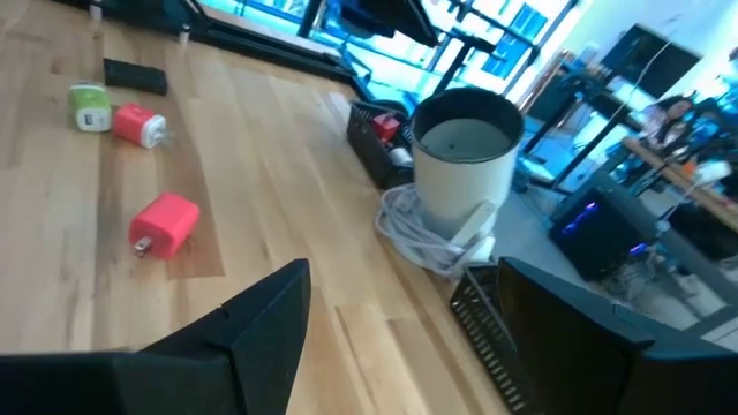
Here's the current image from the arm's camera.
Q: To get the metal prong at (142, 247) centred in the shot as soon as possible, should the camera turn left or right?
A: left
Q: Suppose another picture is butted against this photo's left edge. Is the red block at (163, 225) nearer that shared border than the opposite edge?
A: yes
